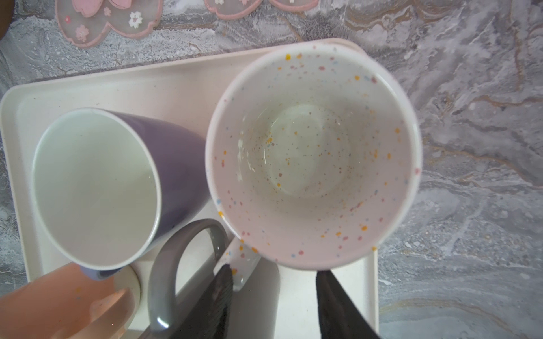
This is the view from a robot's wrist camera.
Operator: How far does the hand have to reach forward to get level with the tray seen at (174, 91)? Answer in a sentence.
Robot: The tray seen at (174, 91) lies ahead of the gripper tips, along the gripper axis, by 13.5 centimetres.
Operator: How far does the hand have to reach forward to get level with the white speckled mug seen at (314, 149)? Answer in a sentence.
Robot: The white speckled mug seen at (314, 149) lies ahead of the gripper tips, along the gripper axis, by 8.1 centimetres.
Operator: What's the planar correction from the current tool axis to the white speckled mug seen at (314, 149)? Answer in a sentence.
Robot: In the gripper frame, pointing the fingers straight at the white speckled mug seen at (314, 149) calls for a shift of 3.5 centimetres right and 2.9 centimetres up.
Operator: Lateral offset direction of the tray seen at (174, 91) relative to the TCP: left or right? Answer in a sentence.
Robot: Relative to my fingers, the tray seen at (174, 91) is on my left.
